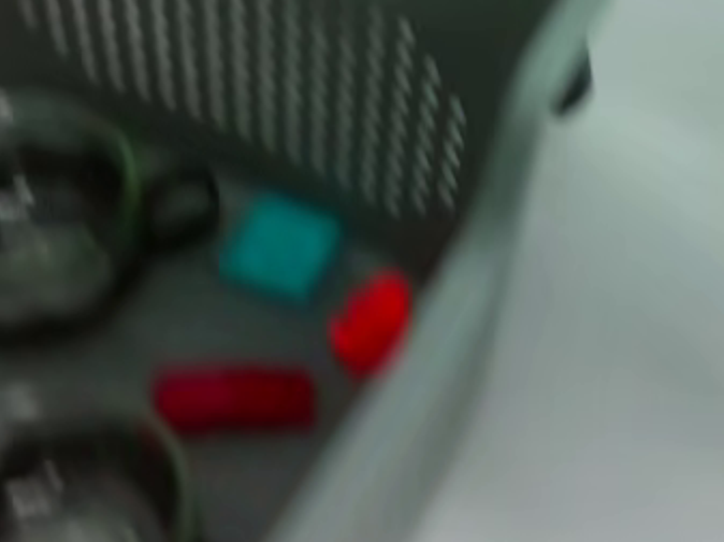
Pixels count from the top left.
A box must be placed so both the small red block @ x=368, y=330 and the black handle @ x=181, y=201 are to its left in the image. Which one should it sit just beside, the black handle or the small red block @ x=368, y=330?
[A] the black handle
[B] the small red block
B

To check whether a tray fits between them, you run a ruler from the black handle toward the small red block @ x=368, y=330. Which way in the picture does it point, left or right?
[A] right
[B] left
A

